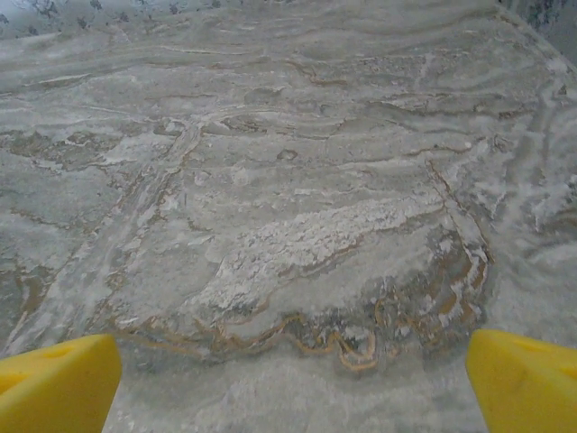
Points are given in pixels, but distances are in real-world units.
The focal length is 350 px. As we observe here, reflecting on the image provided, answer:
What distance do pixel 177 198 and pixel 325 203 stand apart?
0.327 ft

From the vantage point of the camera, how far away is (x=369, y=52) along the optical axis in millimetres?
322

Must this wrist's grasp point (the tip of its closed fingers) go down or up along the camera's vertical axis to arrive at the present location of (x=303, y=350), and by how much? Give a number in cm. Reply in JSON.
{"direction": "down", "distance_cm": 2.9}

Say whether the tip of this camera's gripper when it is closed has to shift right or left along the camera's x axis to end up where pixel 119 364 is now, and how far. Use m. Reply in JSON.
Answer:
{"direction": "left", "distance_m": 0.048}

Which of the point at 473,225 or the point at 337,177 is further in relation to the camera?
the point at 337,177

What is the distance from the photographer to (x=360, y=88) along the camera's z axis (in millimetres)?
289

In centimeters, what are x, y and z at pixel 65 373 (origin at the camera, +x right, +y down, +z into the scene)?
(-4.8, 3.3, 7.4)

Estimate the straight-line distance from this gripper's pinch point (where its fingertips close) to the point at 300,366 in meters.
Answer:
0.08

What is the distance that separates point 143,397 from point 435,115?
0.845 feet

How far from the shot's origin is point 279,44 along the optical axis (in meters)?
0.35

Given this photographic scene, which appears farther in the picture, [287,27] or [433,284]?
[287,27]

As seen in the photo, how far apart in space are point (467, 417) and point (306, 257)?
10.4 cm

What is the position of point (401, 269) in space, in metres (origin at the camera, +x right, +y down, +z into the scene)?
(0.060, 0.028, 0.190)

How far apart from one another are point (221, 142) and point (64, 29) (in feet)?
1.10

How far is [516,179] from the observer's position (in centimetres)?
21.8

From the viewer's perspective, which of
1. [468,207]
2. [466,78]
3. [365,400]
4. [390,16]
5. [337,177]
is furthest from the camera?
[390,16]

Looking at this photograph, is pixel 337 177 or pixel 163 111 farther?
pixel 163 111

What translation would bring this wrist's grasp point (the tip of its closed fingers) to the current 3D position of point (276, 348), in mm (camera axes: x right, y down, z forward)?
(-8, 29, 78)

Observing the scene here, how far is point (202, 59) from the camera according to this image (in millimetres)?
344

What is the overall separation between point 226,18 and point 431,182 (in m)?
0.31

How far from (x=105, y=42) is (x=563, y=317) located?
469mm

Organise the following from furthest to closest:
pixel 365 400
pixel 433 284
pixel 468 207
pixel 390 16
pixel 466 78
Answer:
pixel 390 16, pixel 466 78, pixel 468 207, pixel 433 284, pixel 365 400

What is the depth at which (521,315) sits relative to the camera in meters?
0.17

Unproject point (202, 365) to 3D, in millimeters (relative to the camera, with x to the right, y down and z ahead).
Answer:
(-42, 72, 170)

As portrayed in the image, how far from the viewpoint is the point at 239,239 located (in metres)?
0.21

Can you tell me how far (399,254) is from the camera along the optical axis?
0.20 meters

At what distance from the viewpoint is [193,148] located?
26.6 centimetres
